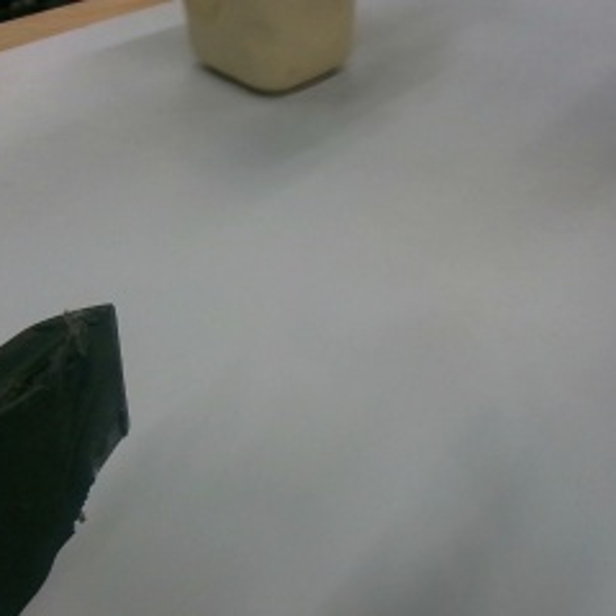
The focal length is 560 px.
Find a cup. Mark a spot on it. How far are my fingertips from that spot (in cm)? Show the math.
Where the fingertips would meet: at (394, 345), depth ≈ 11.4 cm
Cup: at (270, 42), depth ≈ 30.3 cm
Ahead = object depth - fingertip depth = 30.3 - 11.4 = 18.9 cm
Right of the fingertips ≈ -5.1 cm
Down from the fingertips ≈ -15.3 cm
Straight-line distance = √(ahead² + right² + down²) = √(18.9² + (-5.1)² + (-15.3)²) = 24.8 cm
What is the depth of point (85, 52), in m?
0.36
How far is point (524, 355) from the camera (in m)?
0.21
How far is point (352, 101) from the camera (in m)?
0.33
